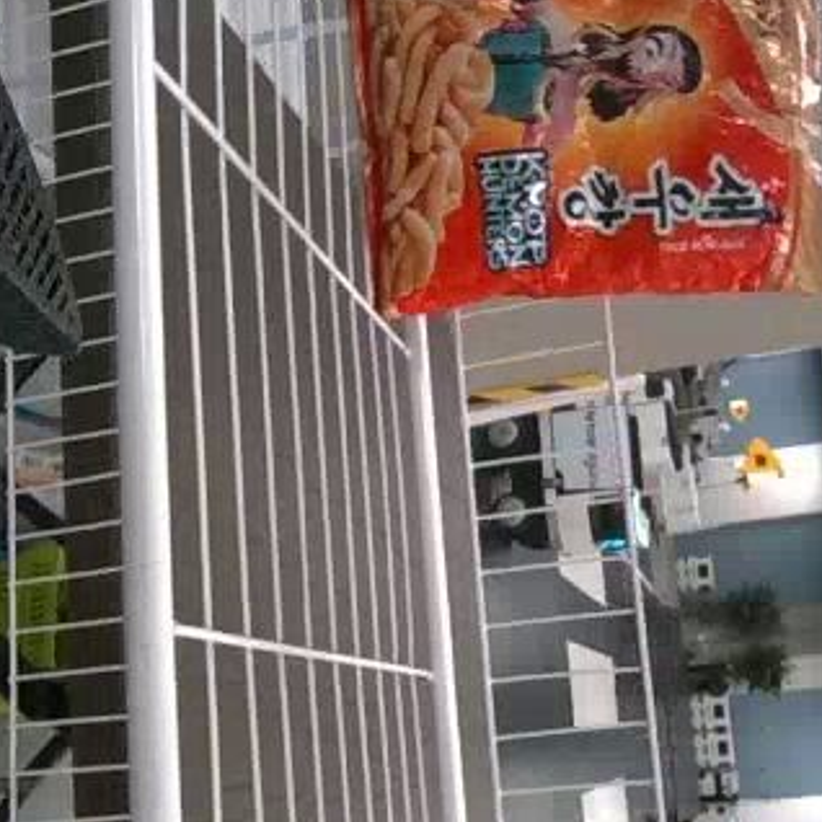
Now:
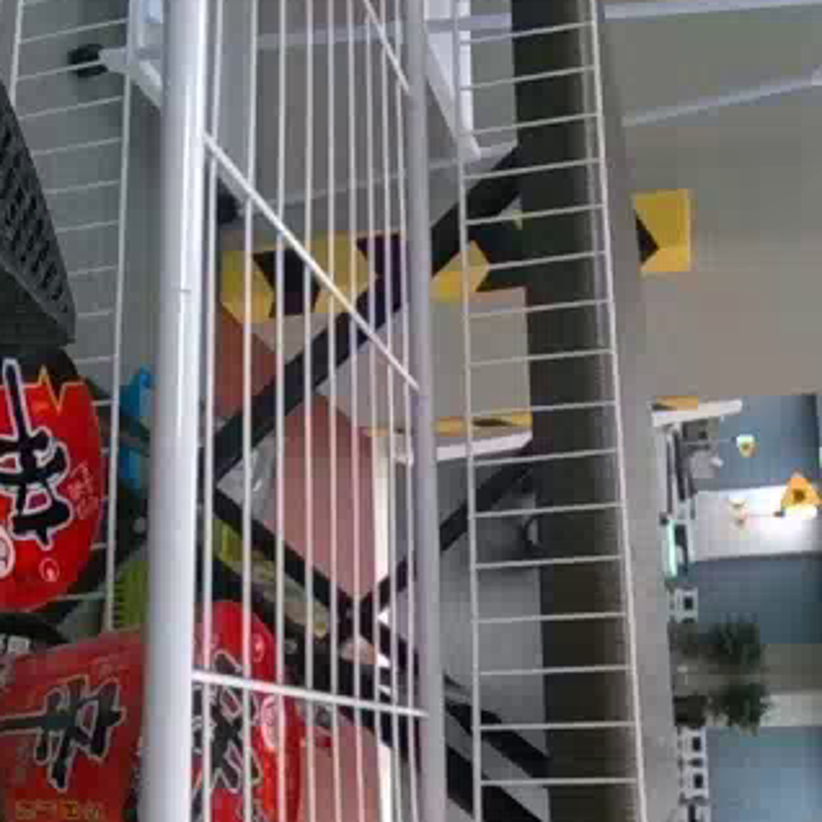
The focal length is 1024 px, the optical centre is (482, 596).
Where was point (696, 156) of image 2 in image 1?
hidden
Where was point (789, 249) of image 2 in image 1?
hidden
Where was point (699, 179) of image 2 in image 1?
hidden
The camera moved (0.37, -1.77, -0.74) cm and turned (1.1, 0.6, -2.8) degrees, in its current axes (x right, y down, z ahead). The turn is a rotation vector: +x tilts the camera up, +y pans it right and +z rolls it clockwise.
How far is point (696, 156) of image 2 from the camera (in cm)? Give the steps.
Match in image 1: hidden, so can't triangulate
Depth by eye ~ 157.7 cm
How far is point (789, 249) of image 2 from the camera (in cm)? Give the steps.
Match in image 1: hidden, so can't triangulate
Depth by eye ~ 157.0 cm
